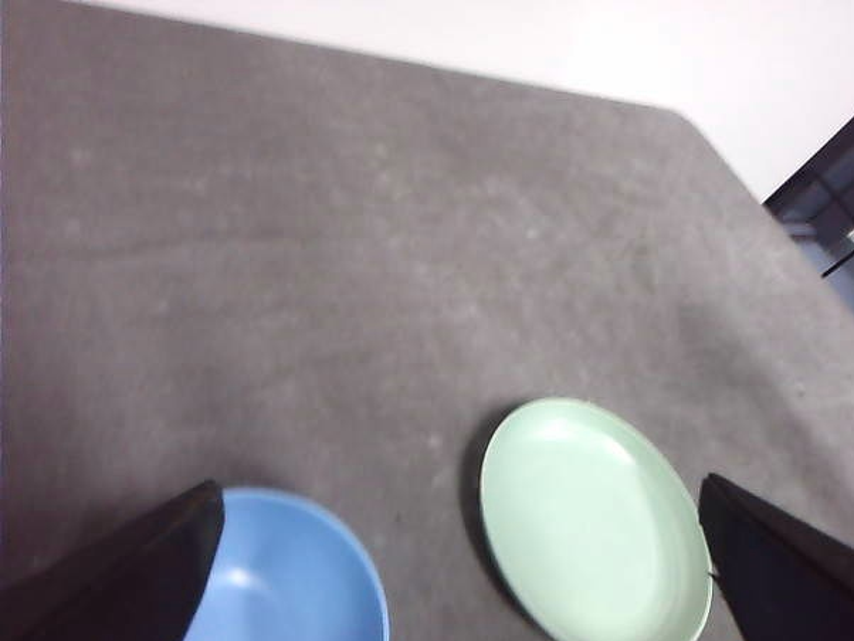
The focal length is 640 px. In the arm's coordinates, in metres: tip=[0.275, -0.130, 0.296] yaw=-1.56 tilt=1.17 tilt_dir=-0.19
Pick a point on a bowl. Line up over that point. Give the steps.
Bowl: pixel (285, 603)
Spot straight below the gripper: below the image
Offset right in the image ~ 0.013 m
Offset up in the image ~ 0.080 m
Image right, in the arm's axes = (cos(yaw), sin(yaw)) = (cos(-1.56), sin(-1.56)) = (0.011, -1.000)
Image up, in the arm's axes = (-sin(yaw), cos(yaw)) = (1.000, 0.011)
Move = offset right * image right + offset up * image up = 0.013 * (0.011, -1.000) + 0.080 * (1.000, 0.011) = (0.080, -0.012) m
New position = tip + move = (0.275, -0.130) + (0.080, -0.012) = (0.355, -0.142) m
Length of the move = sqrt(0.080**2 + (-0.012)**2) = 0.081 m
Lined up before moving (within 0.02 m)? 0.081 >= 0.02, so no
